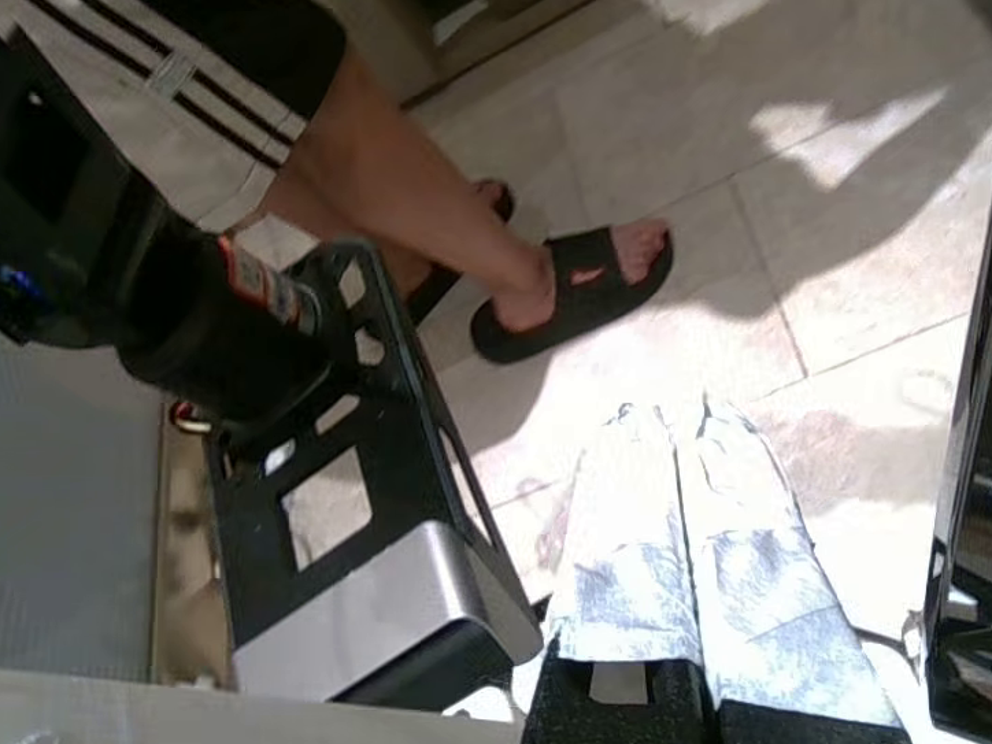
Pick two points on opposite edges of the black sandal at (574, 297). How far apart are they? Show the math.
Real size ≈ 14.5 cm
Edges: (549, 239), (589, 331)
Size in the image = sqrt((589 - 549)^2 + (331 - 239)^2) = 100 px
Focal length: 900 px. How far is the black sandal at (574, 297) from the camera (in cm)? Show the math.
Distance from the camera = focal length * real size / size in the image = 900 * 14.5 / 100 = 130.5 cm
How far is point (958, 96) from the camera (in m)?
1.250
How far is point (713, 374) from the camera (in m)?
1.210
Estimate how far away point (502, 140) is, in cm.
167.8
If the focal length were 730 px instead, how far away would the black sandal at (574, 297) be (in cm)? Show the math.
Distance from the camera = focal length * real size / size in the image = 730 * 14.5 / 100 = 105.8 cm
